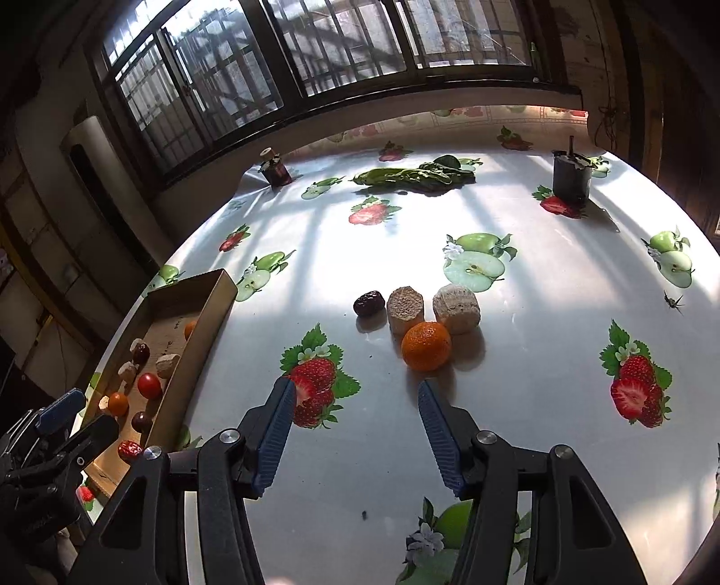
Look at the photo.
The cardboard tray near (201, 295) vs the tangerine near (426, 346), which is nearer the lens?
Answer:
tangerine
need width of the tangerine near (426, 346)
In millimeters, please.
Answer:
33
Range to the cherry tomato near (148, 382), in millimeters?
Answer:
236
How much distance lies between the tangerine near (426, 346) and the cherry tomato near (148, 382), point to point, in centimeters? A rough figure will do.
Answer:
29
